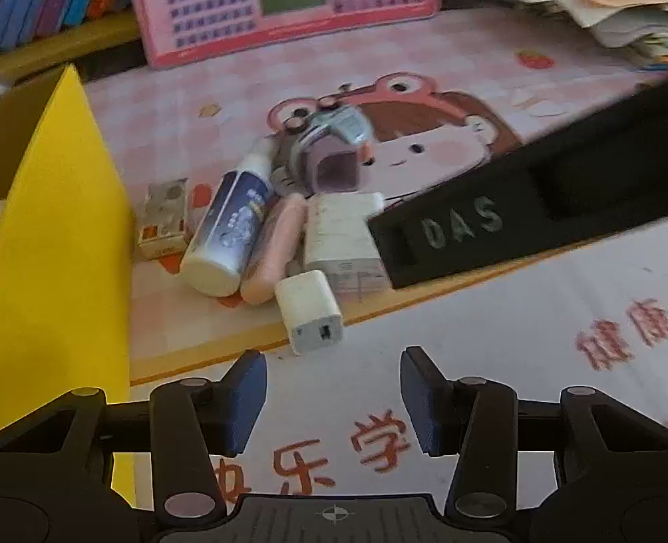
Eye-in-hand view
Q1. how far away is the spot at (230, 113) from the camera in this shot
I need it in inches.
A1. about 15.2 inches

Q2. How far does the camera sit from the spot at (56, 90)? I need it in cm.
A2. about 20.3 centimeters

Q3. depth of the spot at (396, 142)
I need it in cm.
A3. about 34.2 centimeters

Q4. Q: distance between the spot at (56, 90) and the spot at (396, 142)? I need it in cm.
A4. about 22.7 centimeters

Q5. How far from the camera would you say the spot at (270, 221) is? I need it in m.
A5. about 0.273 meters

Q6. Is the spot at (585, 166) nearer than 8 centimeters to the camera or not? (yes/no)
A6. yes

